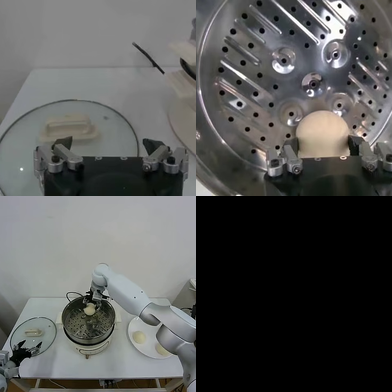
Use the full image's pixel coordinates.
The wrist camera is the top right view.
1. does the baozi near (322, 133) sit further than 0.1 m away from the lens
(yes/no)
yes
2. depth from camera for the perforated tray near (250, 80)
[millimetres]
234
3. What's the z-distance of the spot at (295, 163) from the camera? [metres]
0.147
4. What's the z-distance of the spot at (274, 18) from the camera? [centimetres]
22.2
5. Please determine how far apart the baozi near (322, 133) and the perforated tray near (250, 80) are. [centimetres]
11.5
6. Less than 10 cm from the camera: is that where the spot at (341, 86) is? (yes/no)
no
